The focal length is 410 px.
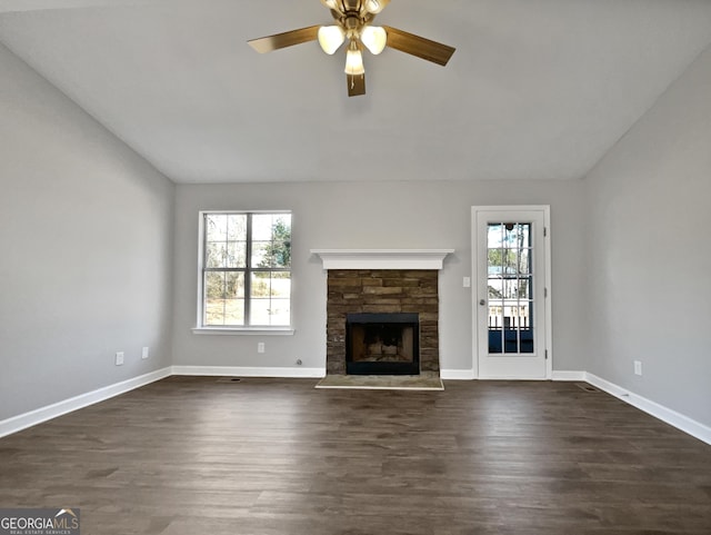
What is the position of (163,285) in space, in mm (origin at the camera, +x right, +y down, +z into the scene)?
(-2267, 210, 4906)

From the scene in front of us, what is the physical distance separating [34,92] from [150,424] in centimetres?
274

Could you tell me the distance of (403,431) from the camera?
3072mm

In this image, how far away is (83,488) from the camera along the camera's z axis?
7.14 feet

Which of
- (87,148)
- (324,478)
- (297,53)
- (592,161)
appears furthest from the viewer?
(592,161)

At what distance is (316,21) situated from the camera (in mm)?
2844

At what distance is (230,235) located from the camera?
5172mm

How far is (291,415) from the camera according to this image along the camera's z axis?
11.3 feet

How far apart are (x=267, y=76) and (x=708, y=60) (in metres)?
3.18

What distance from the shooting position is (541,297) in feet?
15.6

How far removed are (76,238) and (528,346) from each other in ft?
15.4

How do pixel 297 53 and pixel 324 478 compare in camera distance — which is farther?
pixel 297 53

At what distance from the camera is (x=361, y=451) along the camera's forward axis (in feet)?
8.80

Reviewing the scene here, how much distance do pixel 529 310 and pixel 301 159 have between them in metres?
3.09

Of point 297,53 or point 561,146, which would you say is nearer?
point 297,53

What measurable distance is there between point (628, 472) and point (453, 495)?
43.0 inches

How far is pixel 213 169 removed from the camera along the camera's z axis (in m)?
4.75

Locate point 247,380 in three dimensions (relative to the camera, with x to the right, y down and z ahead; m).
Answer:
(-1.23, 1.28, 4.70)

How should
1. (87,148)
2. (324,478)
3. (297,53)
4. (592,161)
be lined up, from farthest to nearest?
(592,161) → (87,148) → (297,53) → (324,478)

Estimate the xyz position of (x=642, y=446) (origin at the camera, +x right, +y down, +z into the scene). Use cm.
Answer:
(192, 119, 277)

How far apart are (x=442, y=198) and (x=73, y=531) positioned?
4.29 meters

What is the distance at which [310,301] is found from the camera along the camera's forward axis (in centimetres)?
495

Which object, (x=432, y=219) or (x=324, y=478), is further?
(x=432, y=219)
